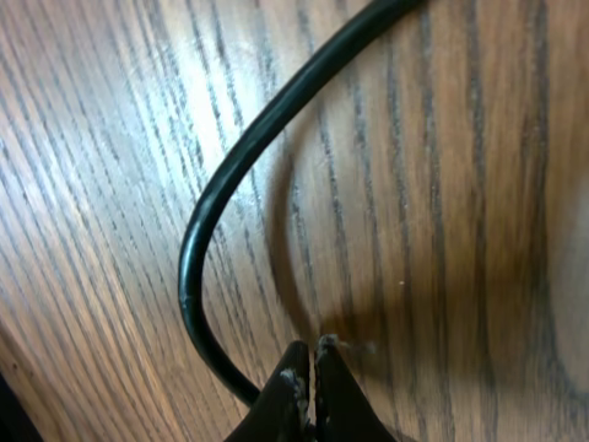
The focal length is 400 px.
Please verify whether the lens is less than 2 inches from pixel 463,317. (yes/no) No
Please verify whether the lens is less than 8 inches from pixel 561,404. (yes/no) Yes
Please verify whether the lens is less than 10 inches from pixel 111,405. (yes/no) Yes
